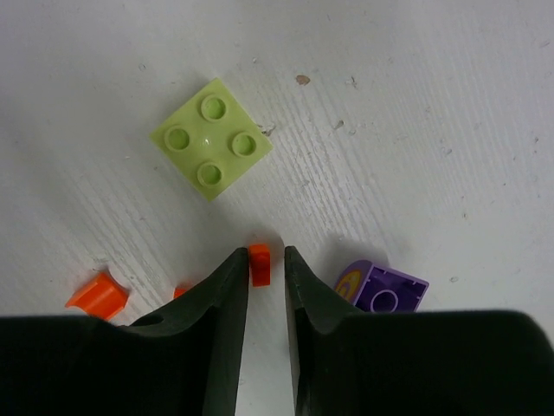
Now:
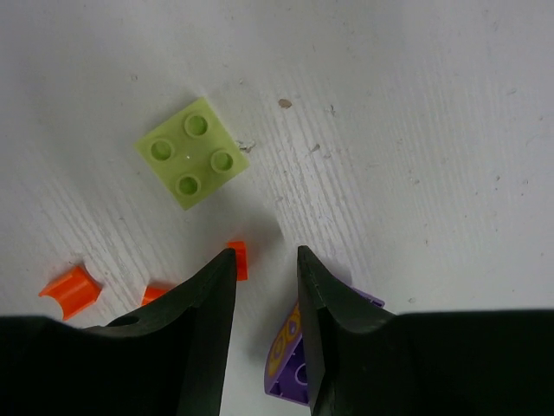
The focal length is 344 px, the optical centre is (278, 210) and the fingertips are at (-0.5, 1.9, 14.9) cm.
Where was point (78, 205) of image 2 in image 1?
[96, 209]
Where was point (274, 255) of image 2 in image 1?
[304, 243]
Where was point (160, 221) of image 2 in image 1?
[183, 217]
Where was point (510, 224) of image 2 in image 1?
[553, 189]
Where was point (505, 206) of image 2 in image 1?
[547, 169]
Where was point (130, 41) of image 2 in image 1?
[133, 28]
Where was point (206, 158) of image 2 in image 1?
[227, 143]
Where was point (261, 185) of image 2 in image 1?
[285, 170]
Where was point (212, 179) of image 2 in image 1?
[235, 166]
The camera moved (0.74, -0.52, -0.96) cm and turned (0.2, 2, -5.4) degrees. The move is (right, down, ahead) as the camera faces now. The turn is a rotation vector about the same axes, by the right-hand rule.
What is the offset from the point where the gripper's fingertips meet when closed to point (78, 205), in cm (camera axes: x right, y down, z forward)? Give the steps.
Match in image 1: (96, 209)
Lens distortion: small
With the camera's turn undone = (96, 209) rotated by (-0.2, -2, 5.4) degrees = (81, 192)
Shift in y = 192 − 205 = -13 px
Pixels from centre = 192 − 210 = -18 px
Depth = (focal length × move down − pixels from centre × move ahead) / shift = (344 × (-0.52) − (-18) × (-0.96)) / (-13) = (-178.88 − 17.28) / (-13) = -196.16 / (-13) = 15.1 cm
Right of the camera = (x − centre x) × depth / focal length = (78 − 278) × 15.1 / 344 = -8.8 cm
Down from the camera = (y − centre y) × depth / focal length = (205 − 210) × 15.1 / 344 = -0.2 cm
Offset = (right, down, depth) − fingertips = (-8.8, -0.2, 15.1) − (-0.5, 1.9, 14.9) = (-8.3, -2.1, 0.2) cm
Between the fingers? no
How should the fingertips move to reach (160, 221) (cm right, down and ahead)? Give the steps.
Match in image 1: (183, 217)
Lens distortion: small
With the camera's turn undone = (183, 217) rotated by (-0.2, -2, 5.4) degrees = (170, 209)
Shift in y = 209 − 221 = -12 px
Pixels from centre = 209 − 210 = -1 px
Depth = (focal length × move down − pixels from centre × move ahead) / shift = (344 × (-0.52) − (-1) × (-0.96)) / (-12) = (-178.88 − 0.96) / (-12) = -179.84 / (-12) = 15.0 cm
Right of the camera = (x − centre x) × depth / focal length = (160 − 278) × 15.0 / 344 = -5.1 cm
Down from the camera = (y − centre y) × depth / focal length = (221 − 210) × 15.0 / 344 = 0.5 cm
Offset = (right, down, depth) − fingertips = (-5.1, 0.5, 15.0) − (-0.5, 1.9, 14.9) = (-4.6, -1.4, 0.1) cm
Between the fingers? maybe
